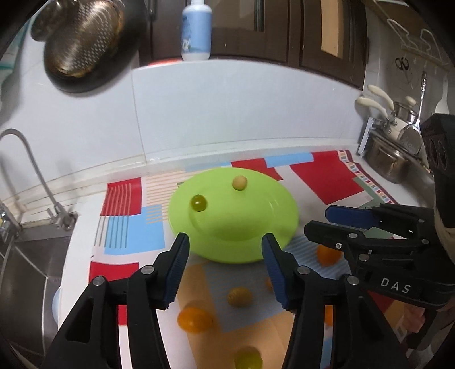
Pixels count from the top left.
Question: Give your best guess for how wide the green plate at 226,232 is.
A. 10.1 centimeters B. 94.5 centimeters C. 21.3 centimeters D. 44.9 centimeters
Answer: C.

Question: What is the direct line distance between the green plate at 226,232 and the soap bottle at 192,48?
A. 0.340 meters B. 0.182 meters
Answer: A.

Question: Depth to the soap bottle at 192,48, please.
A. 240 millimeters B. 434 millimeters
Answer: A.

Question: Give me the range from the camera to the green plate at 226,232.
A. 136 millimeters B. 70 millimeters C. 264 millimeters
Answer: C.

